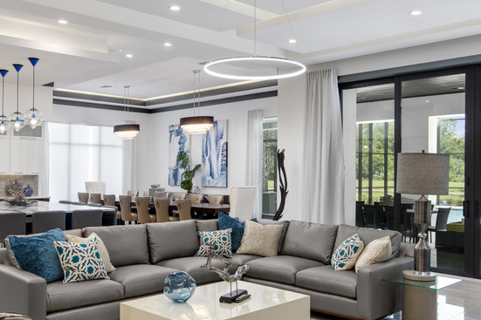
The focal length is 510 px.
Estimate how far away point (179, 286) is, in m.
3.62
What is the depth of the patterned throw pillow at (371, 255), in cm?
441.4
